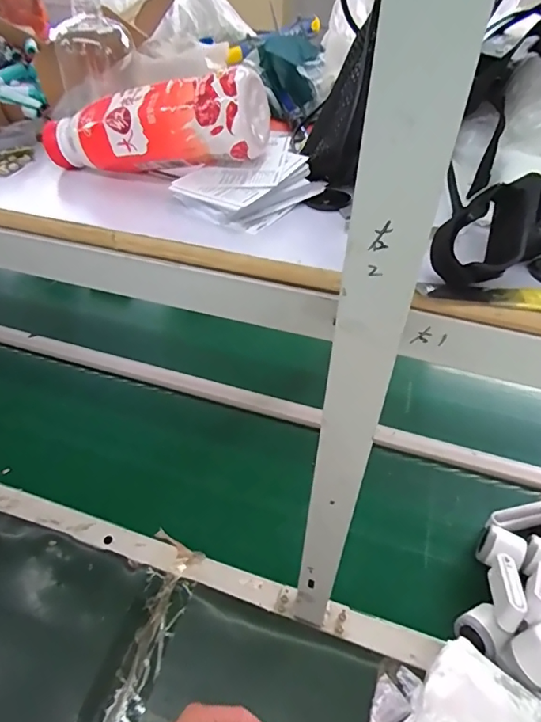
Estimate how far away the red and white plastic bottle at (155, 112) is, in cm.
38.5
